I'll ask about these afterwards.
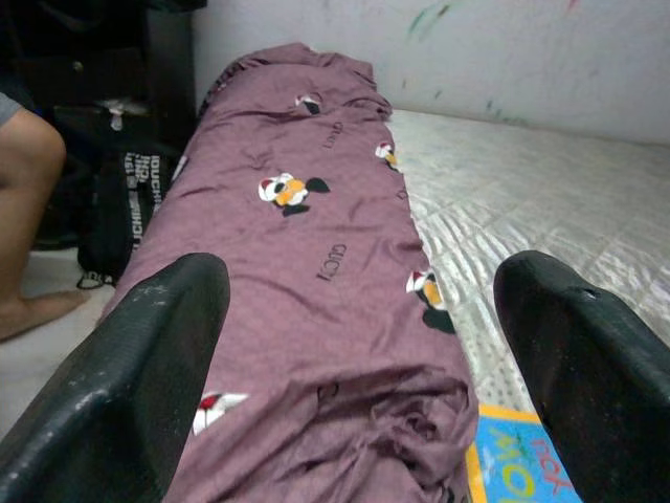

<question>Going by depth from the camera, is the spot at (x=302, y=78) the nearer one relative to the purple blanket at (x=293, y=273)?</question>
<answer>no</answer>
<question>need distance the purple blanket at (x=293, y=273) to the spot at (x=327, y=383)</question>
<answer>9.6 inches</answer>
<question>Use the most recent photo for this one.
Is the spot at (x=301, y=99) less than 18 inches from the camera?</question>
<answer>no</answer>
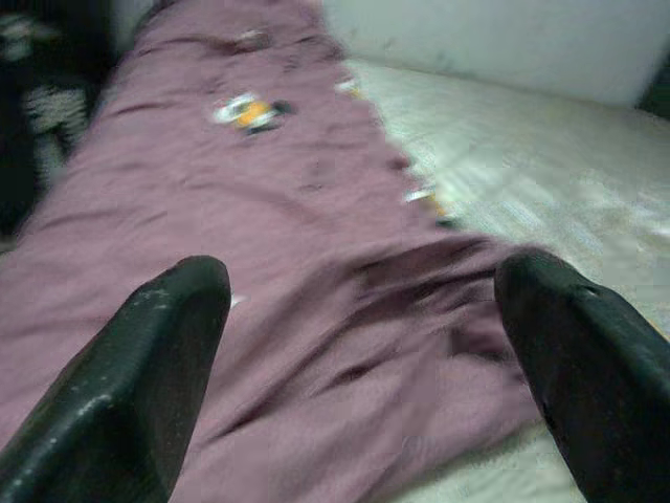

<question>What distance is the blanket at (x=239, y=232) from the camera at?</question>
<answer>15.8 inches</answer>
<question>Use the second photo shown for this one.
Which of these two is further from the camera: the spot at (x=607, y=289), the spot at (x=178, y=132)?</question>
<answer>the spot at (x=178, y=132)</answer>
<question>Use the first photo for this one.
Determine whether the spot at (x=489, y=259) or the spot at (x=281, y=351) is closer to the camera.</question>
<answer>the spot at (x=281, y=351)</answer>
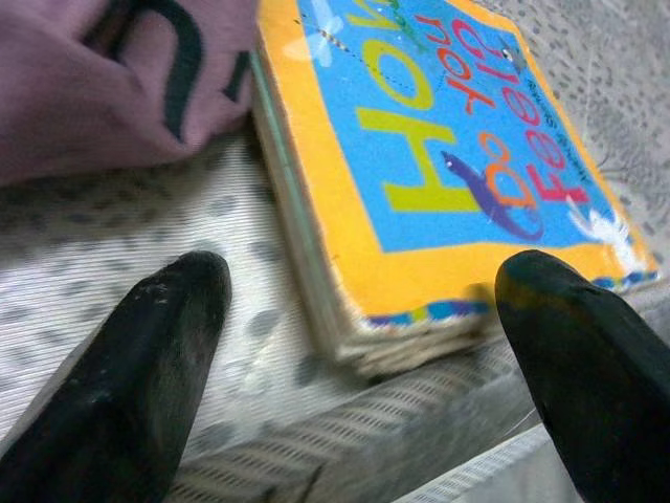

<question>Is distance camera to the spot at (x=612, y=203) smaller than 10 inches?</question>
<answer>yes</answer>
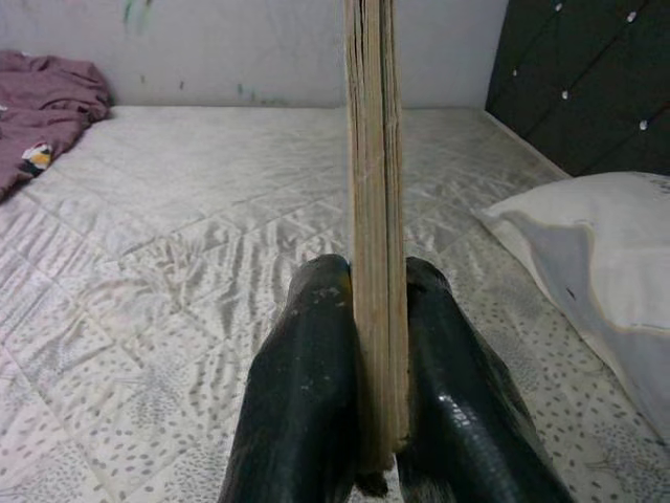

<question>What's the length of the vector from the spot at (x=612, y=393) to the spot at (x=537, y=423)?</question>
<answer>4.7 inches</answer>
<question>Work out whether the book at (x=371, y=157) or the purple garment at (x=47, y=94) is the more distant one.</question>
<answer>the purple garment</answer>
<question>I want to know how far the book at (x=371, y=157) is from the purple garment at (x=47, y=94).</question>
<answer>54.9 inches</answer>
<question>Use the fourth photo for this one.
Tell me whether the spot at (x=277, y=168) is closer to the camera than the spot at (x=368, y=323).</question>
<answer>no</answer>
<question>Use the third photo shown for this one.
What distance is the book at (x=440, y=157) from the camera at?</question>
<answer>5.0 inches</answer>
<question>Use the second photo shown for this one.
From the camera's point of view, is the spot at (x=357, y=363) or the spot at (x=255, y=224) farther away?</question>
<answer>the spot at (x=255, y=224)</answer>
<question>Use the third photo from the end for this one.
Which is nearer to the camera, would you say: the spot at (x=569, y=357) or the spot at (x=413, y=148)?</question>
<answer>the spot at (x=569, y=357)</answer>
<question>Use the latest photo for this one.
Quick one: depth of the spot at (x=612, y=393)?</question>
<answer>20.2 inches</answer>
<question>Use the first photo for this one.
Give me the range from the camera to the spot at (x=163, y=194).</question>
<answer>42.5 inches</answer>
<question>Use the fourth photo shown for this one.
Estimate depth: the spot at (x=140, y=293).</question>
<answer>24.6 inches</answer>
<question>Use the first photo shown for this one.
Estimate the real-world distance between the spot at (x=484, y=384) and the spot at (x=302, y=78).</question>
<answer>37.2 inches</answer>
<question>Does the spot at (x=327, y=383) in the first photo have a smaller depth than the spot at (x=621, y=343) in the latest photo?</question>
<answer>yes</answer>
